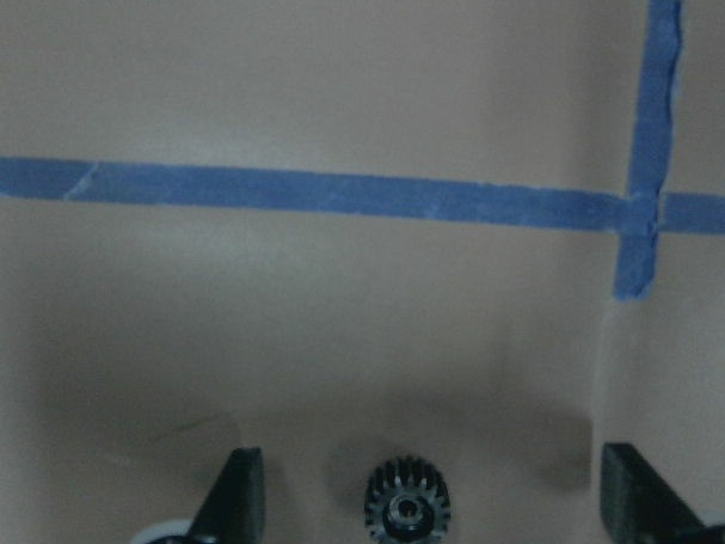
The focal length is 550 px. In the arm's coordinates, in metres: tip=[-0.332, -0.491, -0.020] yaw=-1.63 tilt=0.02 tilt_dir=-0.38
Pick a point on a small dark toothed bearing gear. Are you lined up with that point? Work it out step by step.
Small dark toothed bearing gear: at (407, 502)
Spot straight below the gripper: (428, 458)
Error right in the image ~ -0.007 m
Error up in the image ~ -0.003 m
Image right, in the arm's axes = (cos(yaw), sin(yaw)) = (cos(-1.63), sin(-1.63)) = (-0.059, -0.998)
Image up, in the arm's axes = (-sin(yaw), cos(yaw)) = (0.998, -0.059)
Move = error right * image right + error up * image up = -0.007 * (-0.059, -0.998) + (-0.003) * (0.998, -0.059) = (-0.003, 0.007) m
Goal = tip + move = (-0.332, -0.491) + (-0.003, 0.007) = (-0.335, -0.484) m
Length of the move = sqrt((-0.003)**2 + 0.007**2) = 0.008 m
Lined up (within 0.02 m)? 0.008 < 0.02, so yes
